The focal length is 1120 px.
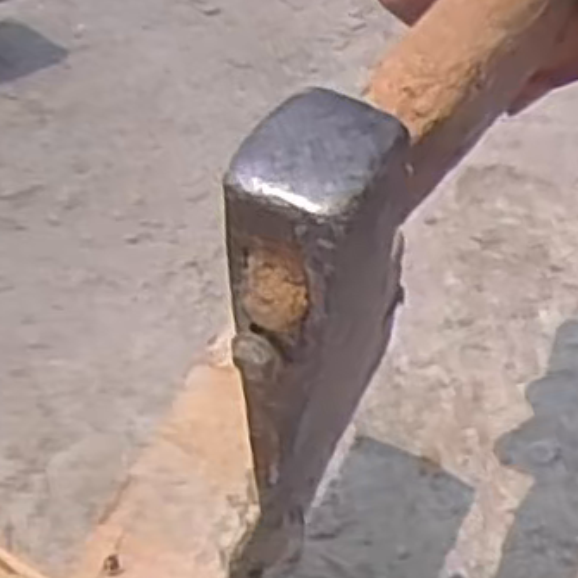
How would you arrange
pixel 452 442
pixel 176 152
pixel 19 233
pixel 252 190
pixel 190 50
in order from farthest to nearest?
pixel 190 50 > pixel 176 152 > pixel 19 233 > pixel 452 442 > pixel 252 190

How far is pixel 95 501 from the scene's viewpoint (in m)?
0.419

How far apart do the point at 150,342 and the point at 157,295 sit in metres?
0.027

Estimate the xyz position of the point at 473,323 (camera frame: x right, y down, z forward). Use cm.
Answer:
(8.3, 1.5, 50.9)

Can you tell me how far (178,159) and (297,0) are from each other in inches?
7.49

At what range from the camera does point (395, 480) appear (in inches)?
17.49

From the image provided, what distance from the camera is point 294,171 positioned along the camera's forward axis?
20.4 cm

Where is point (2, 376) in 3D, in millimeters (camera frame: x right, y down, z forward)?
(-117, 36, 458)

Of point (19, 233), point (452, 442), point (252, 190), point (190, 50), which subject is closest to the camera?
point (252, 190)

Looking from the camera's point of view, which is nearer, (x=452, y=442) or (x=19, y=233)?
(x=452, y=442)

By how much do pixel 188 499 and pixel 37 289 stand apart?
23.1cm

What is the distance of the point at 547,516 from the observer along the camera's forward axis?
0.439 meters

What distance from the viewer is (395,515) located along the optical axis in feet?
1.419

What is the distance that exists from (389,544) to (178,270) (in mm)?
161

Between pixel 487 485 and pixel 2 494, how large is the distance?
185 millimetres

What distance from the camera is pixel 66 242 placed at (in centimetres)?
51.8

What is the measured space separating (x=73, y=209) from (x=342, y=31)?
22.9cm

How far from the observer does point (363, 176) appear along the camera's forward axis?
20.4 cm

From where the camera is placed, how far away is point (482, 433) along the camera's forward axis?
0.463 metres

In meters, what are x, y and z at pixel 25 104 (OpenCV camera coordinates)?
(-0.142, -0.099, 0.589)

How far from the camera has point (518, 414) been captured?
0.472 metres

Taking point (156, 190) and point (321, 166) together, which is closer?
point (321, 166)

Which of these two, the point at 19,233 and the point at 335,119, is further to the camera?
the point at 19,233
